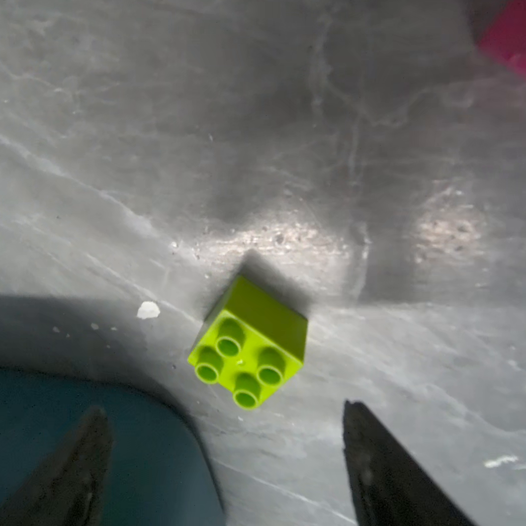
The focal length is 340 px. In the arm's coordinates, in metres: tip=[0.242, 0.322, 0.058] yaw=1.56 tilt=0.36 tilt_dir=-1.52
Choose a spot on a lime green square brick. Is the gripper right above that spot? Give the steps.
Lime green square brick: at (248, 342)
Where the gripper would land: (242, 354)
Offset right in the picture ≈ 0.001 m
Offset up in the picture ≈ 0.003 m
Picture right, in the arm's axes = (cos(yaw), sin(yaw)) = (cos(1.56), sin(1.56)) = (0.011, 1.000)
Picture up, in the arm's axes = (-sin(yaw), cos(yaw)) = (-1.000, 0.011)
Move = offset right × picture right + offset up × picture up = 0.001 × (0.011, 1.000) + 0.003 × (-1.000, 0.011) = (-0.003, 0.001) m
Goal = tip + move = (0.242, 0.322) + (-0.003, 0.001) = (0.239, 0.323) m
Length of the move = √((-0.003)² + 0.001²) = 0.003 m
Lined up (within 0.02 m)? 0.003 < 0.02, so yes
